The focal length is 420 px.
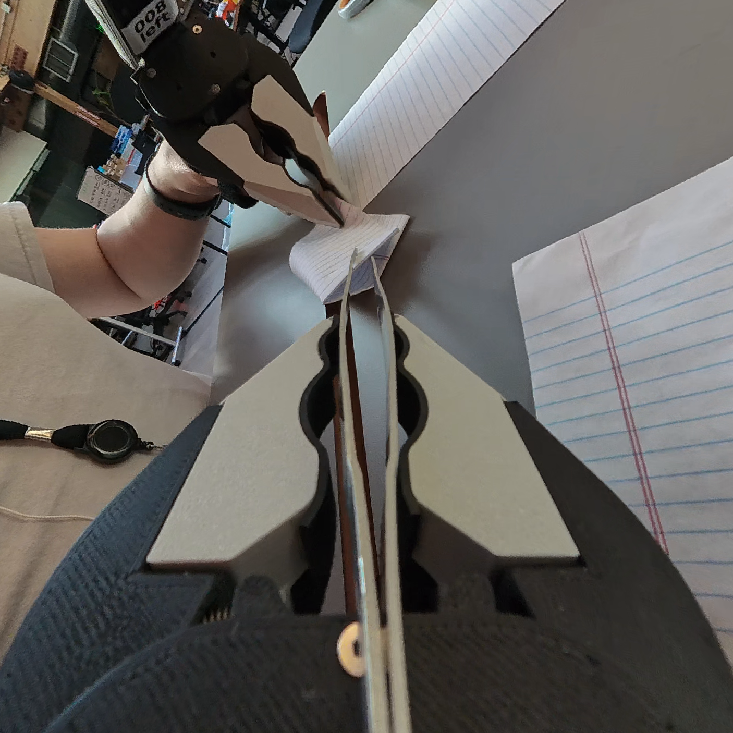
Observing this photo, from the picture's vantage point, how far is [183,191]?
33.9cm

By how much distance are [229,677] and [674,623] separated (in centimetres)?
5.7

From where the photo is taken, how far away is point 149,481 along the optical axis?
0.254 ft

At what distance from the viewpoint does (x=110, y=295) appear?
1.472ft

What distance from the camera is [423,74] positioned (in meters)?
0.264

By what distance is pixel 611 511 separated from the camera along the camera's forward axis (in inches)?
2.80

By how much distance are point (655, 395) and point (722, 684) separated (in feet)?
0.256

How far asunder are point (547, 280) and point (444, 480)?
103 millimetres

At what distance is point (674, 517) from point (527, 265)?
3.72 inches

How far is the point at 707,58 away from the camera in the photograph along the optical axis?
0.131 metres

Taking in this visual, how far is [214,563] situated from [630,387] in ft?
0.376

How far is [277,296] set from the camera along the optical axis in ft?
1.057

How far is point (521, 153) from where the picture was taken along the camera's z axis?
0.586 feet

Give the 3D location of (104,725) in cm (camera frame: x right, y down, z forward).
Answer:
(-2.8, 3.8, 4.6)

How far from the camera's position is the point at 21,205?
393mm

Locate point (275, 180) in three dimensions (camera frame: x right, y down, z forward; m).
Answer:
(-0.056, -0.115, 0.255)

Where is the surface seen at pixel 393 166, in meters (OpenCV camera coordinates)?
(0.017, -0.124, 0.255)
